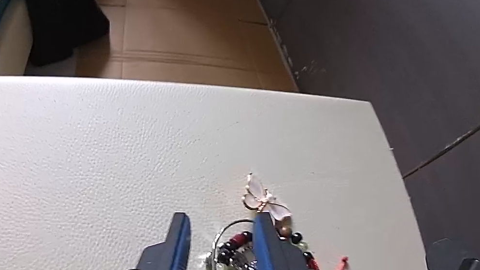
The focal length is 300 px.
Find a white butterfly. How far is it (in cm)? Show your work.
Position in the image: (256, 199)
Opposite edges: (245, 186), (279, 221)
Size in the image = sqrt((279 - 245)^2 + (221 - 186)^2) = 49 px
Actual size ≈ 3.2 cm
Distance = focal length * actual size / size in the image = 300 * 3.2 / 49 = 19.6 cm
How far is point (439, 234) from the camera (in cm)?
47.2
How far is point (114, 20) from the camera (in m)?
0.841
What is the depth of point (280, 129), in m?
0.231
